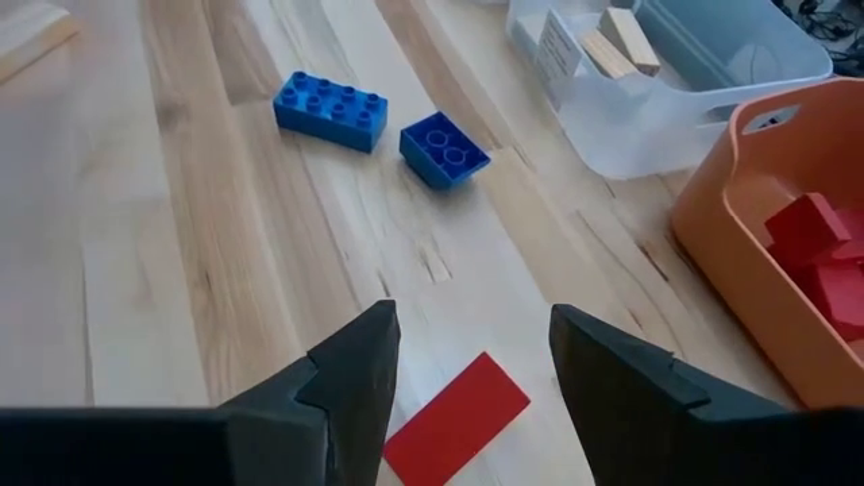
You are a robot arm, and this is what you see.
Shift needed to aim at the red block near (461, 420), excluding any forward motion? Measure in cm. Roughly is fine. left by 0 cm / down by 8 cm
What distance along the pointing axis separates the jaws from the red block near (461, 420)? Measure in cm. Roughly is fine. 6 cm
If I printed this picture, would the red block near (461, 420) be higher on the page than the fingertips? no
